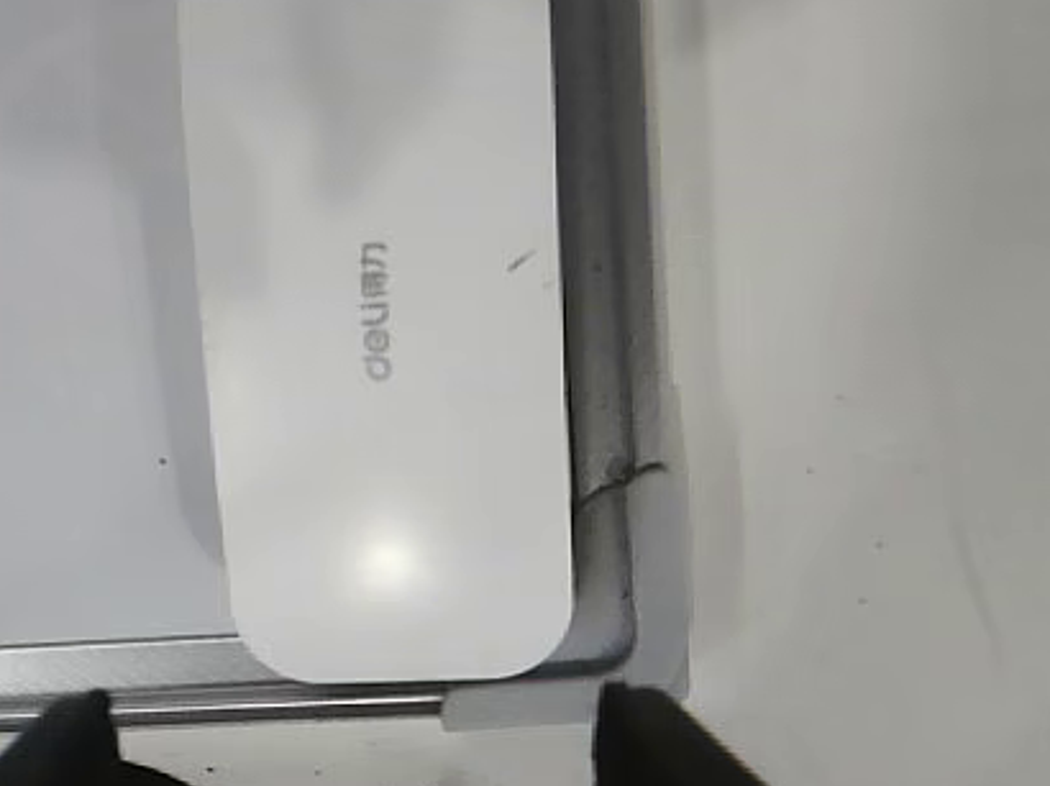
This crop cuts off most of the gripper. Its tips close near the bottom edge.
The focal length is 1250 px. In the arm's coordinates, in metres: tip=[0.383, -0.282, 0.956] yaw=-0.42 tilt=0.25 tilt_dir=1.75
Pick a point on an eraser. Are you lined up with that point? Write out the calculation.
Eraser: at (367, 328)
Where the gripper would land: (421, 532)
Error right in the picture ≈ -0.009 m
Error up in the picture ≈ 0.034 m
Picture right, in the arm's axes = (cos(yaw), sin(yaw)) = (cos(-0.42), sin(-0.42)) = (0.913, -0.408)
Picture up, in the arm's axes = (-sin(yaw), cos(yaw)) = (0.408, 0.913)
Move = error right * picture right + error up * picture up = -0.009 * (0.913, -0.408) + 0.034 * (0.408, 0.913) = (0.006, 0.035) m
Goal = tip + move = (0.383, -0.282) + (0.006, 0.035) = (0.389, -0.247) m
Distance to move = sqrt(0.006^2 + 0.035^2) = 0.036 m
Lined up (within 0.02 m)? 0.036 >= 0.02, so no
